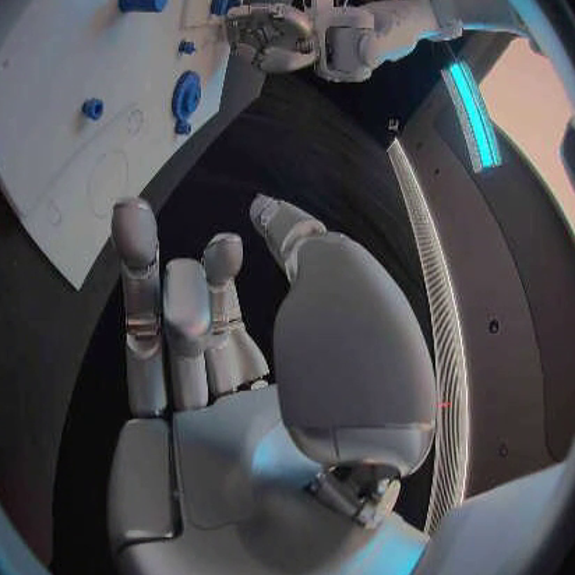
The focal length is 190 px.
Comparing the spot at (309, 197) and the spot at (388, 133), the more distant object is the spot at (388, 133).
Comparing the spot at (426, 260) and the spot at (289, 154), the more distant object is the spot at (426, 260).
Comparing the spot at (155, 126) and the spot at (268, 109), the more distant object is the spot at (268, 109).
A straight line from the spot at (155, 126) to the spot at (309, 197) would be 1.06 metres long.
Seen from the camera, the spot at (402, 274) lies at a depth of 1.33 metres.
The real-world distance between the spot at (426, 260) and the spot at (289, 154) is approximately 1.38 metres.
